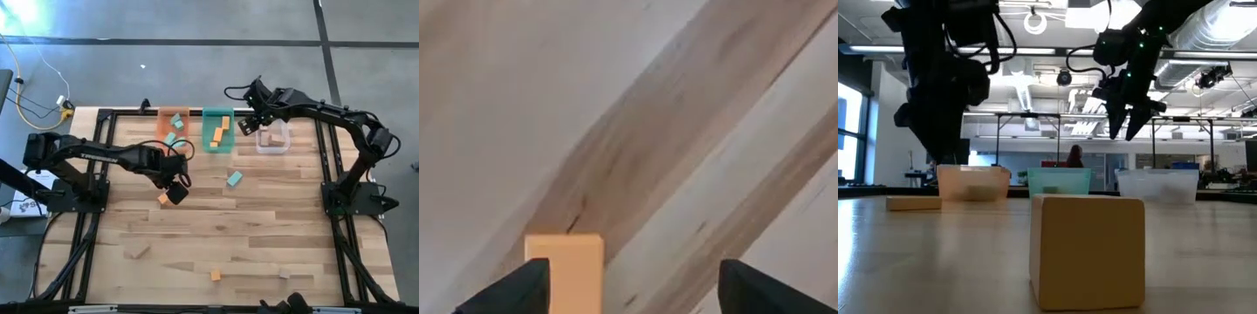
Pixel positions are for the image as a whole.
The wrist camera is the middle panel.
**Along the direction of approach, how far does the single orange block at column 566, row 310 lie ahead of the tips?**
Roughly 4.3 cm.

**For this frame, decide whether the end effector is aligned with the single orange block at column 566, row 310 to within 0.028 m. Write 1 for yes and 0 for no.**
0

